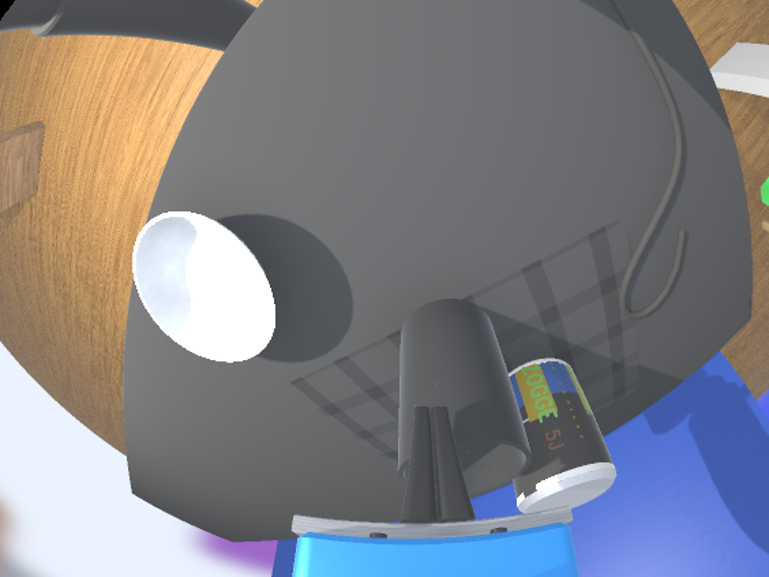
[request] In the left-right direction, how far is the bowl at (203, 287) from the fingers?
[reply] left by 16 cm
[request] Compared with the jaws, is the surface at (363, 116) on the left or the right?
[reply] left
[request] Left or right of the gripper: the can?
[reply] right
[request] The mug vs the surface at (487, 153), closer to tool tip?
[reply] the mug
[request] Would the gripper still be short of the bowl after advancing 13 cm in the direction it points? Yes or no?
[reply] no
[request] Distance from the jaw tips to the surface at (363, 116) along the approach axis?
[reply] roughly 10 cm
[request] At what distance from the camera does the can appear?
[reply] roughly 17 cm
